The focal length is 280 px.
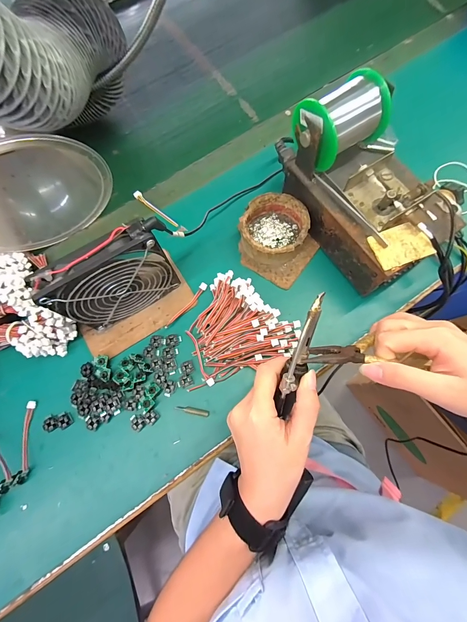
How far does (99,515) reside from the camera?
29.8 cm

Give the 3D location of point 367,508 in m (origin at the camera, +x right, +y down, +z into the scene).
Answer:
(0.134, 0.197, 0.279)

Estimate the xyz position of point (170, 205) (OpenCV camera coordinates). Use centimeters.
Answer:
(-9.1, -15.3, 40.4)

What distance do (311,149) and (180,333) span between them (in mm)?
252

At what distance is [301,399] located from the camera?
0.23 metres

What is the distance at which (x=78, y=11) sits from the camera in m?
0.30

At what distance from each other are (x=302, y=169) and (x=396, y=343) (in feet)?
0.73

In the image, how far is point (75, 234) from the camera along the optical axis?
397 mm

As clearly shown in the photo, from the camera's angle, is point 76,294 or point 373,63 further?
point 373,63

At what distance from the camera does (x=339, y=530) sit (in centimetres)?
25.1

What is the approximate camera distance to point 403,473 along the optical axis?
1011mm

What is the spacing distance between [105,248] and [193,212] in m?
0.18

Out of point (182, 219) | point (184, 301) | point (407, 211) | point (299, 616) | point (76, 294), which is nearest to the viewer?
point (299, 616)

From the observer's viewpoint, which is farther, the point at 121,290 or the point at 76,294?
the point at 121,290

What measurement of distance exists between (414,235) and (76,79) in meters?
0.39

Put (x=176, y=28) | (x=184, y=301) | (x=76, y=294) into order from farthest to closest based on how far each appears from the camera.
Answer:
(x=176, y=28) > (x=184, y=301) > (x=76, y=294)

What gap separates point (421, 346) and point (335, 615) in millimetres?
196

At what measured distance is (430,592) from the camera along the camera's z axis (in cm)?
19.1

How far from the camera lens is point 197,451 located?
1.029 feet

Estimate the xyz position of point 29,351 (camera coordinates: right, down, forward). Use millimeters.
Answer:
(-229, 46, 315)

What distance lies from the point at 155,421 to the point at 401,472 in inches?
42.75

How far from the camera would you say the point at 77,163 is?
331 mm

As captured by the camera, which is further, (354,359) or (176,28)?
(176,28)
